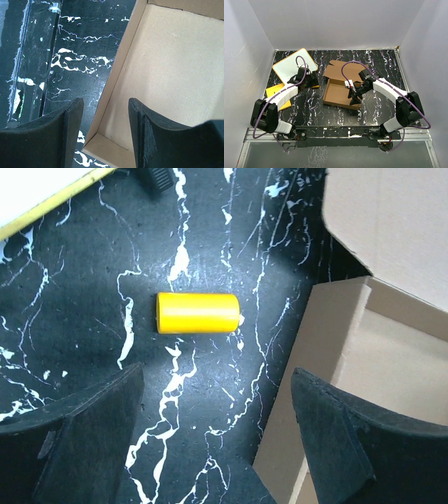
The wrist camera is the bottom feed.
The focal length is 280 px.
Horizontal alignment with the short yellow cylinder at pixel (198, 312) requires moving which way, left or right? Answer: Left.
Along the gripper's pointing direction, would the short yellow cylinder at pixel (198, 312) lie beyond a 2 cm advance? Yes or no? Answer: Yes.
